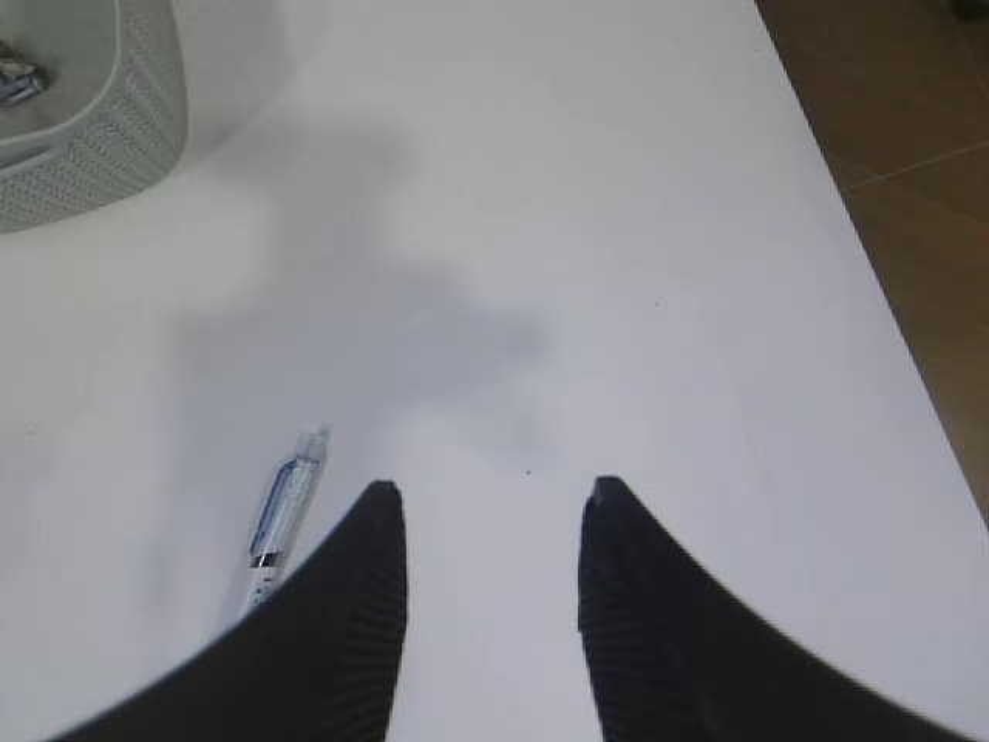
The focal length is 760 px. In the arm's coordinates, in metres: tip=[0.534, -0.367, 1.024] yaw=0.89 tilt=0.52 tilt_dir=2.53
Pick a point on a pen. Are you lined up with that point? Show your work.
Pen: at (294, 486)
Spot straight below the gripper: (502, 439)
Offset right in the picture: about -0.095 m
Offset up in the picture: about -0.019 m
Picture right, in the arm's axes = (cos(yaw), sin(yaw)) = (cos(0.89), sin(0.89)) = (0.629, 0.777)
Picture up, in the arm's axes = (-sin(yaw), cos(yaw)) = (-0.777, 0.629)
Move = offset right * picture right + offset up * picture up = -0.095 * (0.629, 0.777) + (-0.019) * (-0.777, 0.629) = (-0.045, -0.086) m
Goal = tip + move = (0.534, -0.367) + (-0.045, -0.086) = (0.489, -0.453) m
Length of the move = sqrt((-0.045)^2 + (-0.086)^2) = 0.097 m
Lined up (within 0.02 m)? 0.097 >= 0.02, so no
